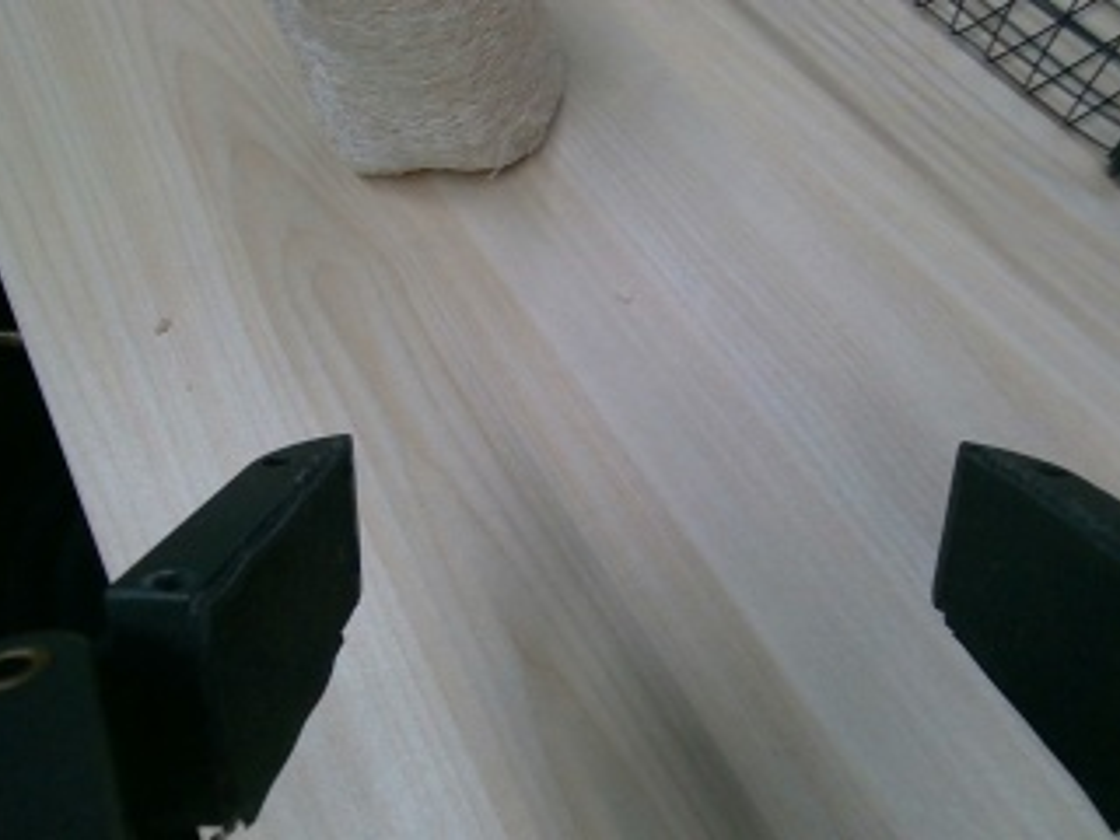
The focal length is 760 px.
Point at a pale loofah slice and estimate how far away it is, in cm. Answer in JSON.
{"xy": [432, 71], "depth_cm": 16.3}
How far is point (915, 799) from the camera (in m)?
0.14
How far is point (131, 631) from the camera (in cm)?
6.2
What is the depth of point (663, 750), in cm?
14.1
